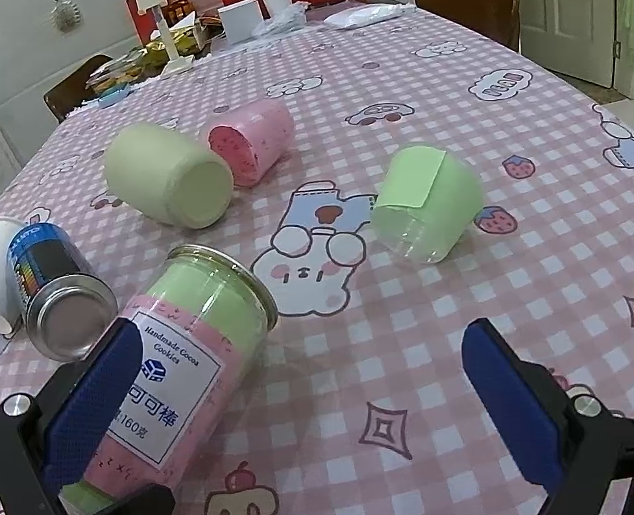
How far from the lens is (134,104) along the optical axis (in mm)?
639

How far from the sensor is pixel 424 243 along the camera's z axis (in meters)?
0.21

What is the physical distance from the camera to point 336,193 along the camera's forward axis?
0.30 m

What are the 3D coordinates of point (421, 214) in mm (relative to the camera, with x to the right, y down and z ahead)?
(52, -21, 196)

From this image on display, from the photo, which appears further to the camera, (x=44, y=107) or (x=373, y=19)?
(x=44, y=107)

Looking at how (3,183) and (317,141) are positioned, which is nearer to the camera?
(317,141)

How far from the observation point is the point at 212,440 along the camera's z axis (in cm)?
18.2

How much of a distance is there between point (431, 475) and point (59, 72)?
155.5 centimetres

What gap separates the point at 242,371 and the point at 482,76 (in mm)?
409

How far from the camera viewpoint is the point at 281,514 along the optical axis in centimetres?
15.0

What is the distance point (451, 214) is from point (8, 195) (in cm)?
62.5

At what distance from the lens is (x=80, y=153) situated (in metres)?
0.53

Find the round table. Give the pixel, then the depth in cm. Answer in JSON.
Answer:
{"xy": [627, 255], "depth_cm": 19.3}

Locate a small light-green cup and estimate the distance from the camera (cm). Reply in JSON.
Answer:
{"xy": [426, 203], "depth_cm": 19.6}

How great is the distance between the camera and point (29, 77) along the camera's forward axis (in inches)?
42.78

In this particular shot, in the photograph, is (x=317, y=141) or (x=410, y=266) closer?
(x=410, y=266)

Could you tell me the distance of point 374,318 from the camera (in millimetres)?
216

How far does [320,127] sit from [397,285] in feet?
0.73

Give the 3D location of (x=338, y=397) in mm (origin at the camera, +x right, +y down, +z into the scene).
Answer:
(11, 68, 187)

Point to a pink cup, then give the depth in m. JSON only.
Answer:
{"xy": [254, 141], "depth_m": 0.316}
